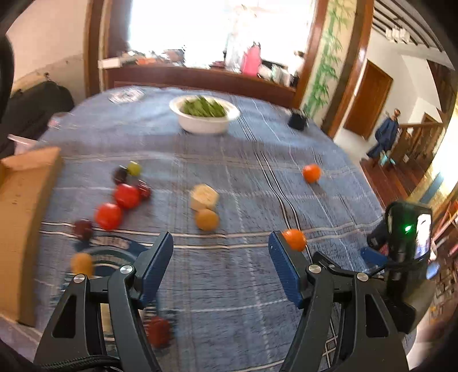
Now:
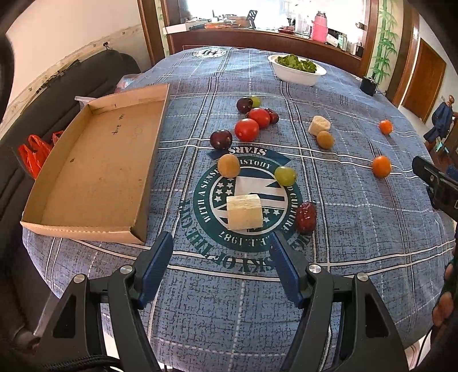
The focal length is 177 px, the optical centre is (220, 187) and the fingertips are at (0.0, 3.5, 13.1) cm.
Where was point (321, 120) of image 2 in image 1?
[205, 192]
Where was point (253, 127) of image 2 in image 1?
[113, 213]
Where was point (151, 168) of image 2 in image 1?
[21, 260]
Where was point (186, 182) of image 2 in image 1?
[45, 283]
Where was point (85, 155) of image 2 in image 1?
out of view
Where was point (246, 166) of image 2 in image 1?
[105, 263]
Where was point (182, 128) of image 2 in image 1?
[59, 208]
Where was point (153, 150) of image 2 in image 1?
[25, 237]
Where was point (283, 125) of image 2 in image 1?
[160, 201]
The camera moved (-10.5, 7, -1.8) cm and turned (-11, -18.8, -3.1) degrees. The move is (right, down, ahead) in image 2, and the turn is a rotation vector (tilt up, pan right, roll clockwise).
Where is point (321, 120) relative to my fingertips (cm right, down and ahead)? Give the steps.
Match in image 1: (205, 192)
Lens distortion: too large to triangulate
Estimated depth: about 22.8 cm
Right of the camera: about 15.8 cm
Down from the camera: about -10.4 cm
Offset = (right, down, depth) - fingertips = (15.8, -10.4, 22.8) - (0.0, 3.5, 13.1) = (15.8, -13.9, 9.7) cm
Between the fingers? no
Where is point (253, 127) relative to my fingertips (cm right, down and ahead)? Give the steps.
Match in image 1: (113, 213)
Lens distortion: too large to triangulate
Estimated depth: about 22.1 cm
Right of the camera: about 4.3 cm
Down from the camera: about -7.9 cm
Offset = (right, down, depth) - fingertips = (4.3, -7.9, 22.1) - (0.0, 3.5, 13.1) = (4.3, -11.4, 9.0) cm
Between the fingers? no
